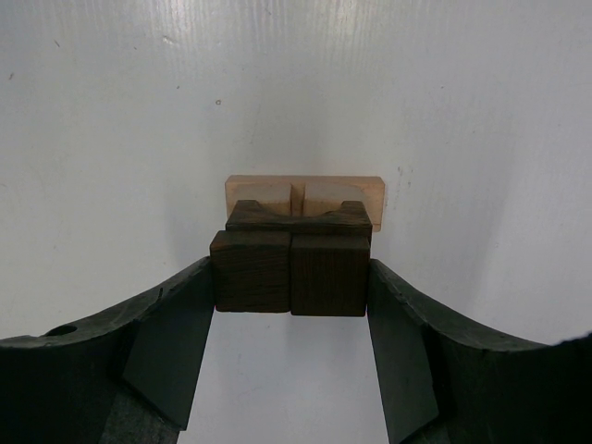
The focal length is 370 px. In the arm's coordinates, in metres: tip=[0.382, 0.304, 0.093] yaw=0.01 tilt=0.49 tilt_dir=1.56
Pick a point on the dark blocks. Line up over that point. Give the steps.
Dark blocks: pixel (295, 268)
Spot straight below the gripper: (290, 265)
Offset right in the picture ≈ 0.002 m
Offset up in the picture ≈ 0.004 m
Picture right, in the arm's axes = (cos(yaw), sin(yaw)) = (cos(0.01), sin(0.01)) = (1.000, 0.010)
Picture up, in the arm's axes = (-sin(yaw), cos(yaw)) = (-0.010, 1.000)
Move = offset right × picture right + offset up × picture up = 0.002 × (1.000, 0.010) + 0.004 × (-0.010, 1.000) = (0.002, 0.004) m
New position = tip + move = (0.382, 0.304) + (0.002, 0.004) = (0.384, 0.308) m
Length of the move = √(0.002² + 0.004²) = 0.004 m
Lined up already (within 0.02 m)? 0.004 < 0.02, so yes
